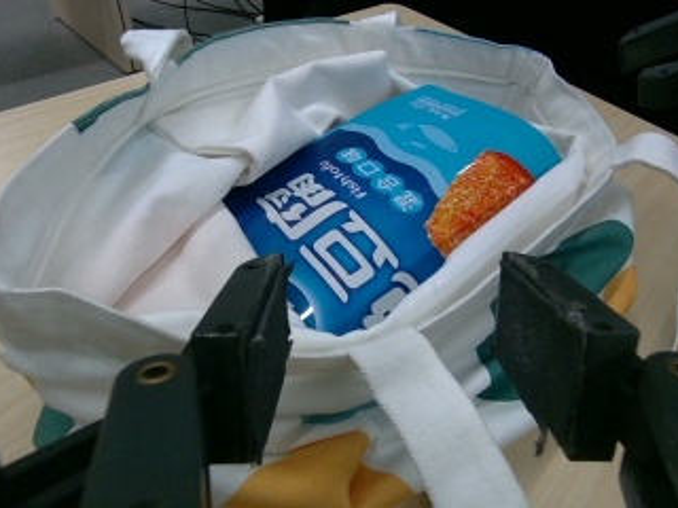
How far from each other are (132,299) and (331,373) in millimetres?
102

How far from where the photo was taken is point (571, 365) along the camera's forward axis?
7.1 centimetres

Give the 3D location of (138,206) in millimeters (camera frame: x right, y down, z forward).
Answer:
(-87, -21, 203)

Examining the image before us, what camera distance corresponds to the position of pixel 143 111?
0.217m

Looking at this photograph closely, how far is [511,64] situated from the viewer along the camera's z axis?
31.4 cm

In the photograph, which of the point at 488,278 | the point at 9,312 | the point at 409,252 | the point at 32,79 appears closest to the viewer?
the point at 9,312

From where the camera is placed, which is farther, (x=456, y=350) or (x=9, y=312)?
(x=456, y=350)

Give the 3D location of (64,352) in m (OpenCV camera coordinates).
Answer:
(-0.087, 0.031, 0.148)

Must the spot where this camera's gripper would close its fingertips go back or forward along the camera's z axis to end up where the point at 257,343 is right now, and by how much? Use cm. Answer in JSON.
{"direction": "back", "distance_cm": 3.6}

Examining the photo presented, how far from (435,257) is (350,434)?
0.095 meters

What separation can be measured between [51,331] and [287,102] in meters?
0.177

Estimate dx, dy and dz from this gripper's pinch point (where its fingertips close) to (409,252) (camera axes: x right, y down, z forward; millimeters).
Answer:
(20, -7, 110)

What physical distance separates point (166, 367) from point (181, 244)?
0.157 m

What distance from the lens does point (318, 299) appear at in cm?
20.7

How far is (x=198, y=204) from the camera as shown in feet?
0.703

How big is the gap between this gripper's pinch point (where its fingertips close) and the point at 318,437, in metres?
0.086

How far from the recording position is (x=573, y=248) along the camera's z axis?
0.226 m

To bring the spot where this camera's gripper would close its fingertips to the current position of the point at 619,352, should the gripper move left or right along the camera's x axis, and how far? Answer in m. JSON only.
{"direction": "right", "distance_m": 0.028}

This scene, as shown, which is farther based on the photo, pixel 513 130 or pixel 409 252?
pixel 513 130

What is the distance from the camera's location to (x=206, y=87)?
254 millimetres

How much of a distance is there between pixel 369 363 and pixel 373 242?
3.65 inches

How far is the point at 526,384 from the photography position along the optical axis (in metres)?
0.086

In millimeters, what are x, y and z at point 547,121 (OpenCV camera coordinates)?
(138, -88, 297)

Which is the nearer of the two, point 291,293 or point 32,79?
point 291,293

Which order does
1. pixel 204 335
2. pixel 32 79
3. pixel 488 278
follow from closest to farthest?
pixel 204 335 < pixel 488 278 < pixel 32 79

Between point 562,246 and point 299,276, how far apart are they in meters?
0.132

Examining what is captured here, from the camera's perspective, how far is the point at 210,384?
2.82 inches
